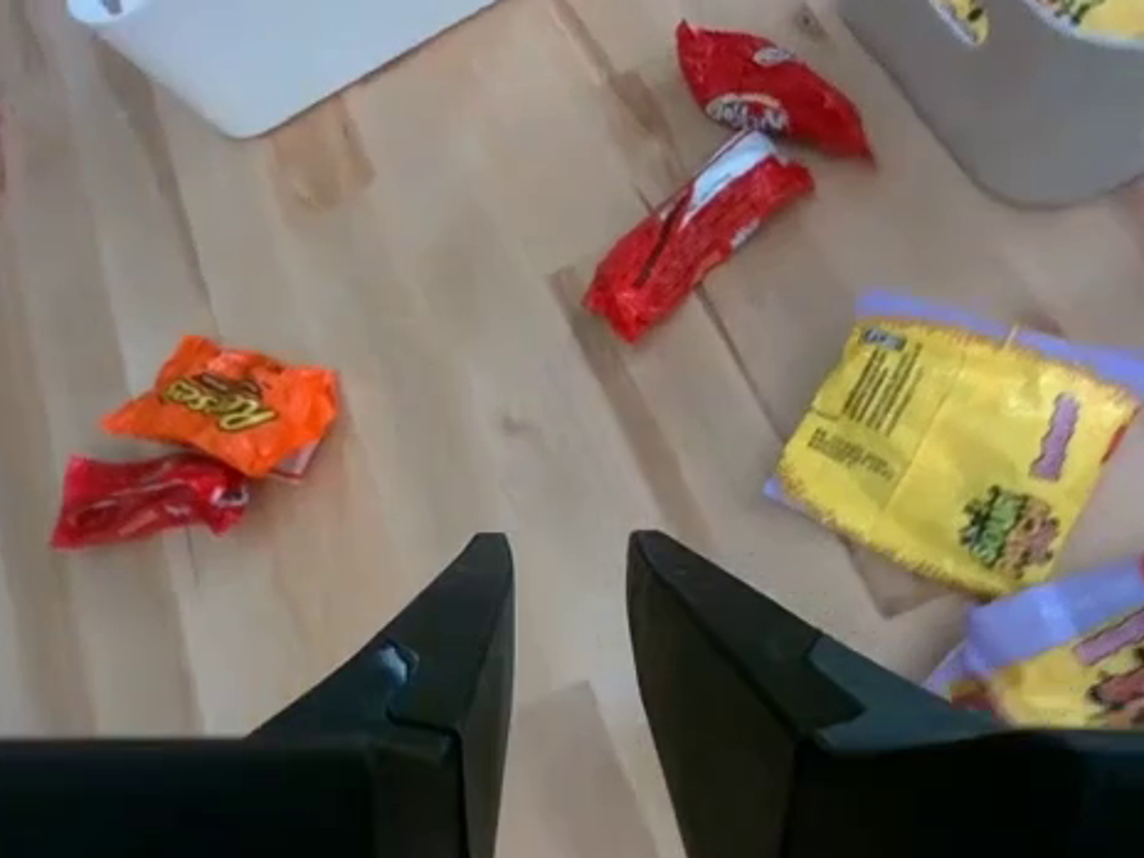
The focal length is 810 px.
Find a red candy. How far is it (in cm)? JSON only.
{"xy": [698, 228], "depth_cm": 26.5}
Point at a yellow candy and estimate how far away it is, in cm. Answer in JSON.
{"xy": [955, 449], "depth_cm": 22.2}
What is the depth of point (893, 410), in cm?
22.9
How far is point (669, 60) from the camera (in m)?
0.305
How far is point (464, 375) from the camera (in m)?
0.292
